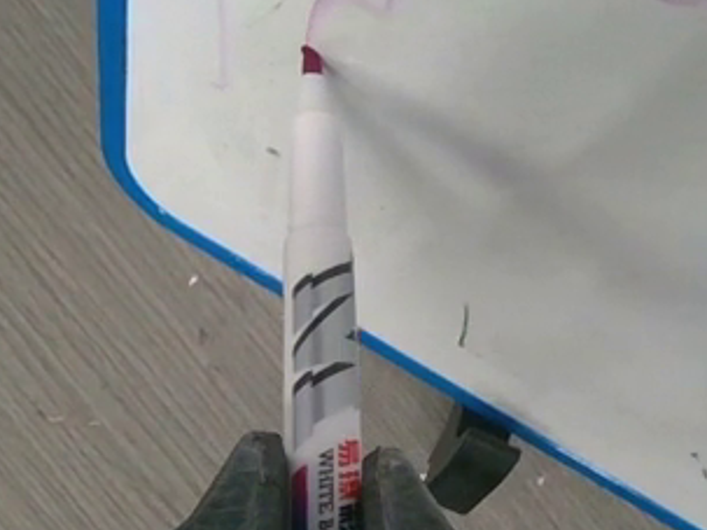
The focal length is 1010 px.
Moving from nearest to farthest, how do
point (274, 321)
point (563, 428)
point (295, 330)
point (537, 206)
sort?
point (295, 330), point (537, 206), point (563, 428), point (274, 321)

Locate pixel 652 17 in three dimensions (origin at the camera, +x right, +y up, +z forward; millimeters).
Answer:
(37, 30, 126)

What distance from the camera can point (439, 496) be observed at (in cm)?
23.8

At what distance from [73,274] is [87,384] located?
3.0cm

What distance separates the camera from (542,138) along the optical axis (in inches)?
6.05

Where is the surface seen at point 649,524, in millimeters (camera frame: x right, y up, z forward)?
(77, -68, 259)

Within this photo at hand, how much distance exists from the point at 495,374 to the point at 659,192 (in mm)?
80

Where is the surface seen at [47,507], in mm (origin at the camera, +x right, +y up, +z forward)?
(-86, -68, 279)

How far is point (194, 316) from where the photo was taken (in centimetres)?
26.5

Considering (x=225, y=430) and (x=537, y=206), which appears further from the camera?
(x=225, y=430)

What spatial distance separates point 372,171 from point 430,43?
1.49 inches

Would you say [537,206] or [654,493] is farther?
[654,493]

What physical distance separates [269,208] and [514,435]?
0.307ft

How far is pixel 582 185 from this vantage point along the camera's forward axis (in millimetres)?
158

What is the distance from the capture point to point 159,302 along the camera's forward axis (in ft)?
0.870

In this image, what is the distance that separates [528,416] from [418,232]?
0.062 metres

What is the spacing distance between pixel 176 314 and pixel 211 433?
0.110ft

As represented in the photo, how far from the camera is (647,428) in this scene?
20.7 centimetres

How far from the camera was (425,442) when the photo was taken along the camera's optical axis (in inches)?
10.30

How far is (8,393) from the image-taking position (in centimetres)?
27.4

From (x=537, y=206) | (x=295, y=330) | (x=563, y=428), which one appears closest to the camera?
(x=295, y=330)

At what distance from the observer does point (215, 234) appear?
23.4 centimetres

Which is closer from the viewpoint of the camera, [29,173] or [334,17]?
[334,17]
